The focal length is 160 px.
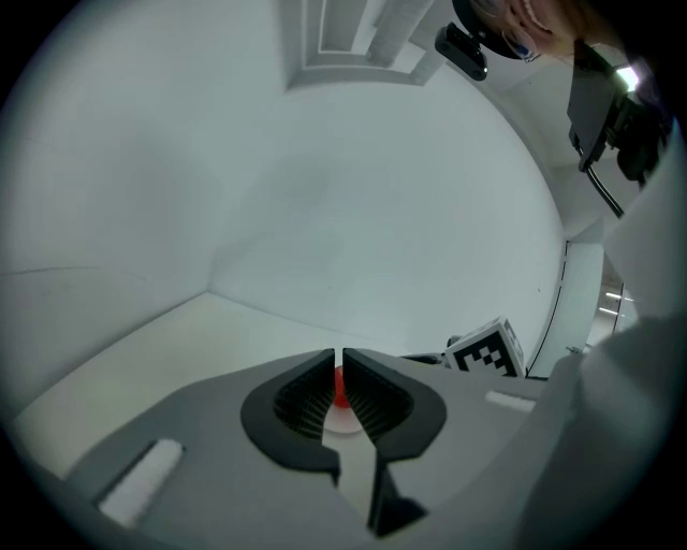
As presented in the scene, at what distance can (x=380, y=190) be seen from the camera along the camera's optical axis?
0.526m

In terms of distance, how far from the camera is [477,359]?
0.120 meters

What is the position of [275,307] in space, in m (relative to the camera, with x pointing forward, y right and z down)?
(0.522, -0.231, 0.118)

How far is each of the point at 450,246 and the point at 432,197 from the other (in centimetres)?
21.9

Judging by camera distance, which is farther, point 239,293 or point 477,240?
point 477,240

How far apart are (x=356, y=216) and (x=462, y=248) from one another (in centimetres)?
49.7

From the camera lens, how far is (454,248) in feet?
2.011

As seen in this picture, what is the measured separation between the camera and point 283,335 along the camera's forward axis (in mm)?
428

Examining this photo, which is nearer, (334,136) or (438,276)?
(334,136)

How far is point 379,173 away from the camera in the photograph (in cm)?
51.7

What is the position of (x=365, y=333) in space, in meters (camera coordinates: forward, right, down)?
(0.593, 0.085, 0.231)

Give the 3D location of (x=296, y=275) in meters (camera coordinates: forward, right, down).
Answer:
(0.520, -0.153, 0.008)

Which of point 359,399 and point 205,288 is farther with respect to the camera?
point 205,288

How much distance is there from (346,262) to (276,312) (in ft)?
0.962

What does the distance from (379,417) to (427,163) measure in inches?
30.51

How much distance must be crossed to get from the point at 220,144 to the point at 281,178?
0.697ft

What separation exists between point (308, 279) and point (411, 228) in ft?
1.368

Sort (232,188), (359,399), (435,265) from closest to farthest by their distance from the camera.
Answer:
1. (359,399)
2. (232,188)
3. (435,265)

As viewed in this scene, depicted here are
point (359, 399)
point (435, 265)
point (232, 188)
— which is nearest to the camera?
point (359, 399)

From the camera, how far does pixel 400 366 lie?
0.078 metres

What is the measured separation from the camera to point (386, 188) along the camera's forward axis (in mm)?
529

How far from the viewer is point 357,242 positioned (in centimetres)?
53.9

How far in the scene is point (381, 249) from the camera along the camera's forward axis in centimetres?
55.7
